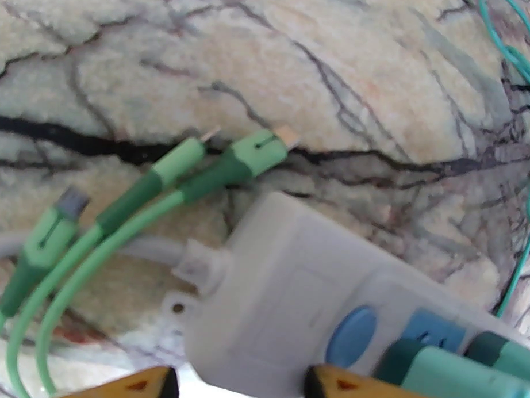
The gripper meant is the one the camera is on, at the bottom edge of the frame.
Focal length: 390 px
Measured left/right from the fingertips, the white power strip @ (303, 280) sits 0.8in to the right.
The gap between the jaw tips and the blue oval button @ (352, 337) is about 1.4in.
